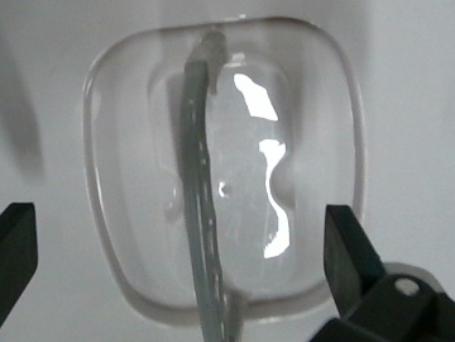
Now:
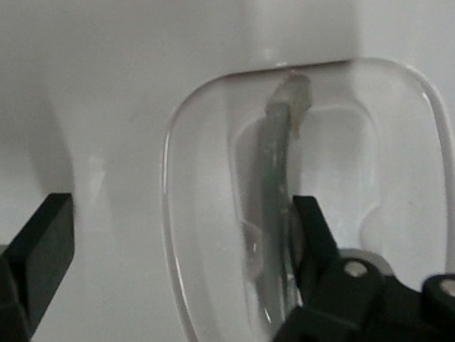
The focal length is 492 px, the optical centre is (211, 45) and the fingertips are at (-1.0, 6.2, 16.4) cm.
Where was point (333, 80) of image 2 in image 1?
[247, 36]
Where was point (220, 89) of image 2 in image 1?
[138, 43]
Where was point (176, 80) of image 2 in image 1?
[92, 32]
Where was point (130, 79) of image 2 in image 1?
[47, 30]
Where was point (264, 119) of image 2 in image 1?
[183, 75]
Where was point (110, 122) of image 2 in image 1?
[28, 71]
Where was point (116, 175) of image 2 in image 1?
[39, 126]
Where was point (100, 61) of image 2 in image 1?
[16, 12]
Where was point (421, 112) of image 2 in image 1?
[332, 72]
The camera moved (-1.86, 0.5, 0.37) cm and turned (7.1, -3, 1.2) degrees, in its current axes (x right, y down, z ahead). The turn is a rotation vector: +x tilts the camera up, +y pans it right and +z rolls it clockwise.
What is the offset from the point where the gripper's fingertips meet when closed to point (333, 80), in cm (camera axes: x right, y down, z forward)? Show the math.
Same point in image 1: (247, 36)
Lens distortion: small
Without the rotation = (247, 36) rotated by (-7.1, 3, -1.2) degrees = (274, 96)
Parallax in x = 274 − 333 = -59 px
Pixels from centre = 274 − 211 = 63 px
Depth = (focal length × move right − pixels from centre × move ahead) / parallax = (492 × (-1.86) − 63 × 0.37) / (-59) = (-915.12 − 23.31) / (-59) = -938.43 / (-59) = 15.9 cm
Right of the camera = (x − centre x) × depth / focal length = (333 − 211) × 15.9 / 492 = 3.9 cm
Down from the camera = (y − centre y) × depth / focal length = (80 − 45) × 15.9 / 492 = 1.1 cm
From the fingertips = (right, down, depth) − fingertips = (3.9, 1.1, 15.9) − (-1.0, 6.2, 16.4) = (4.9, -5.1, -0.5) cm
Would closing now pinch that exact spot? no
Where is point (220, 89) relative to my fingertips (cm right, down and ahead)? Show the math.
Same point in image 1: (138, 43)
Lens distortion: small
Without the rotation = (138, 43) rotated by (-7.1, 3, -1.2) degrees = (164, 105)
Parallax in x = 164 − 220 = -56 px
Pixels from centre = 164 − 211 = -47 px
Depth = (focal length × move right − pixels from centre × move ahead) / parallax = (492 × (-1.86) − (-47) × 0.37) / (-56) = (-915.12 − (-17.39)) / (-56) = -897.73 / (-56) = 16.0 cm
Right of the camera = (x − centre x) × depth / focal length = (220 − 211) × 16.0 / 492 = 0.3 cm
Down from the camera = (y − centre y) × depth / focal length = (89 − 45) × 16.0 / 492 = 1.4 cm
From the fingertips = (right, down, depth) − fingertips = (0.3, 1.4, 16.0) − (-1.0, 6.2, 16.4) = (1.3, -4.8, -0.4) cm
Would closing now pinch that exact spot? no
